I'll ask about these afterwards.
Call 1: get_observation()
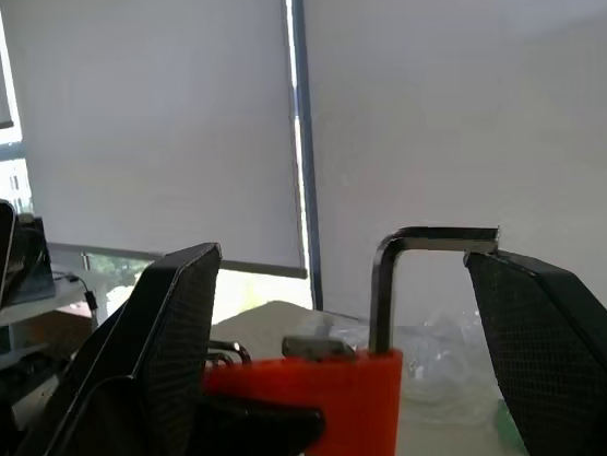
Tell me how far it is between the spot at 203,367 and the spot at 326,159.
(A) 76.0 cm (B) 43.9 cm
A
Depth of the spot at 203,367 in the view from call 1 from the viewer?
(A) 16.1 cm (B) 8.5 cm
B
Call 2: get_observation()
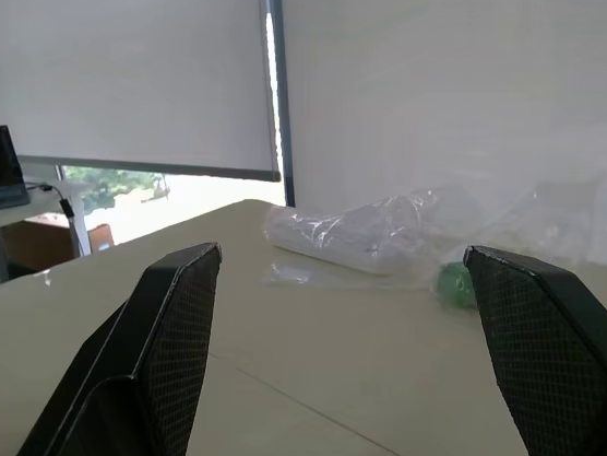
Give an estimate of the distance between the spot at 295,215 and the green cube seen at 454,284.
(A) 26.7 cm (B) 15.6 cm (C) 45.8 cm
A
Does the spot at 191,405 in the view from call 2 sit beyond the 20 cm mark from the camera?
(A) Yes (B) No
B
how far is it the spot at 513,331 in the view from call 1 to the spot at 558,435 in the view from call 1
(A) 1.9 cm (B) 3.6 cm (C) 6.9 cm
A
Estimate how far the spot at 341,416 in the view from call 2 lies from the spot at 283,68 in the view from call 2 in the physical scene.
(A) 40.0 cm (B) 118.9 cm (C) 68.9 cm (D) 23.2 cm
C
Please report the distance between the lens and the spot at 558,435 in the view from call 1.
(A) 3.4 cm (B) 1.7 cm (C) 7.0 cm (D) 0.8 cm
C
